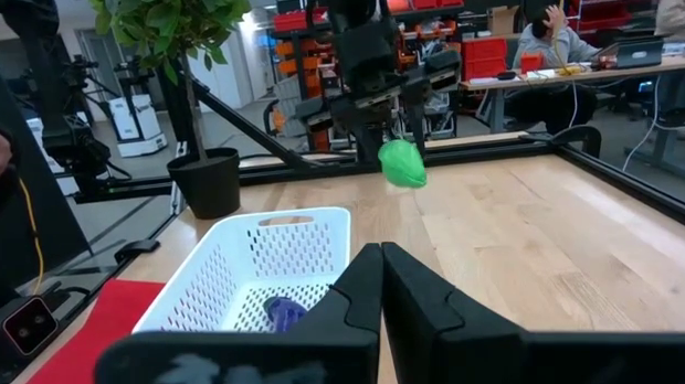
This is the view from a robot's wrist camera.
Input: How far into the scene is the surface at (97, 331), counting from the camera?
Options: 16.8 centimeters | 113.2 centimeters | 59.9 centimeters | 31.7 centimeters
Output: 31.7 centimeters
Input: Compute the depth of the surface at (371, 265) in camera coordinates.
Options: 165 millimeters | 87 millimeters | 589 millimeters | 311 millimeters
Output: 87 millimeters
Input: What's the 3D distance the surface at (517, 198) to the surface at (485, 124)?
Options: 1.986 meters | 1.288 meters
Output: 1.986 meters
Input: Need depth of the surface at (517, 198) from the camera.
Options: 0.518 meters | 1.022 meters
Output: 0.518 meters
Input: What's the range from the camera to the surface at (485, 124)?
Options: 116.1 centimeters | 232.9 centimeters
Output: 232.9 centimeters
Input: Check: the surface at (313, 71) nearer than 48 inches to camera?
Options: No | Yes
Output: No
